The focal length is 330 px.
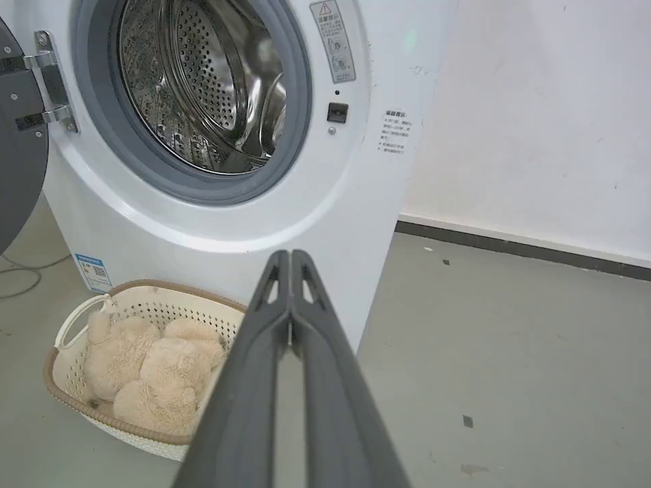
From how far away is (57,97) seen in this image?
43.1 cm

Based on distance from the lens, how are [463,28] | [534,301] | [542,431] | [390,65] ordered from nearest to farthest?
[390,65]
[542,431]
[463,28]
[534,301]

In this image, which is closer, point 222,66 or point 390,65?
point 390,65

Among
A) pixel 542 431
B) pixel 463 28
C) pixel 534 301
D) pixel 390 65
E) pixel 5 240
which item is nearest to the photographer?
pixel 390 65

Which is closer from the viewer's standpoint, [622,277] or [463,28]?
[463,28]

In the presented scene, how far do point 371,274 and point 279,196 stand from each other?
7.07 inches

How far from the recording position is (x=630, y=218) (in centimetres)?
91.6

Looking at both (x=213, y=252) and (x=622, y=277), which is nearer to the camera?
(x=213, y=252)

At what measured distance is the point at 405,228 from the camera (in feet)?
3.373

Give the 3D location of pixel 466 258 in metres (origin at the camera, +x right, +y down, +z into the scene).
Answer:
(0.393, 0.041, 0.998)

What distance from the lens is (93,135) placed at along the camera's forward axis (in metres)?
0.474

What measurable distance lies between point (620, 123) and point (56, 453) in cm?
127.9

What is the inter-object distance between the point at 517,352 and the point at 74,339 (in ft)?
2.805

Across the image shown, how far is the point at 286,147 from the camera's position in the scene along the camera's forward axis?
1.407ft

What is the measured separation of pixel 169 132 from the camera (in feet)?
2.299

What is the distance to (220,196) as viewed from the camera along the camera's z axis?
1.625 ft

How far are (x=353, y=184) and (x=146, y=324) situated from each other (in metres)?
0.427

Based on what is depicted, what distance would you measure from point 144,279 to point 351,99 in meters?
0.514

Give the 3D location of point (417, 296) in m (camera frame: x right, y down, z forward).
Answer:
(0.222, 0.129, 0.854)

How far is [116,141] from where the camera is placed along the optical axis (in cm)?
47.4

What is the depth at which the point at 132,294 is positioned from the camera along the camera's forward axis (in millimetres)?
572

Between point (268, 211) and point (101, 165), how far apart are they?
0.293 meters

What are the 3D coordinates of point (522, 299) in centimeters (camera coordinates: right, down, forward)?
(48.6, 13.9, 88.9)
